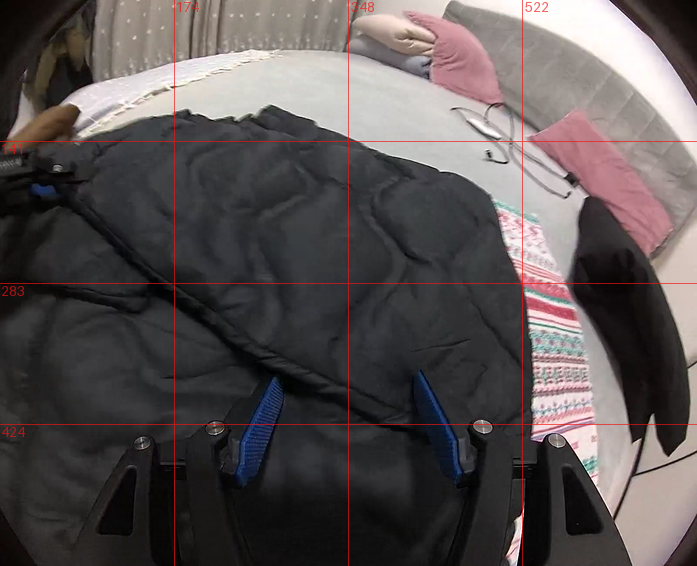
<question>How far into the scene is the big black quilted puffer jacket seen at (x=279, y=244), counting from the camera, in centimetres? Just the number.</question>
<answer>12.3</answer>
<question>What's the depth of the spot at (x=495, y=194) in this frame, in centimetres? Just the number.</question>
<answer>28.8</answer>
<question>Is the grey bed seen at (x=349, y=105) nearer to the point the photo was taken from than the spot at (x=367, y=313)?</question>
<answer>no</answer>
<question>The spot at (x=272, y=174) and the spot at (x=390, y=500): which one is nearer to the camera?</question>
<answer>spot at (x=390, y=500)</answer>
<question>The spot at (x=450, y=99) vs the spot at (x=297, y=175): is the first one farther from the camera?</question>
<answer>yes</answer>
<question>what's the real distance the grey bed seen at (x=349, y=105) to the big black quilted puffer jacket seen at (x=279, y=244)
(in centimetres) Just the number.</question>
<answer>37.8</answer>
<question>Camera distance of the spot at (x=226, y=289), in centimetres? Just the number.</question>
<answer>10.9</answer>
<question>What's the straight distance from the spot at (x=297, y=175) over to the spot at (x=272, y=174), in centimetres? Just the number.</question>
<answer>1.5</answer>
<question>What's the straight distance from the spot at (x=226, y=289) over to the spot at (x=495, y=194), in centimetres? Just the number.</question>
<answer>32.9</answer>
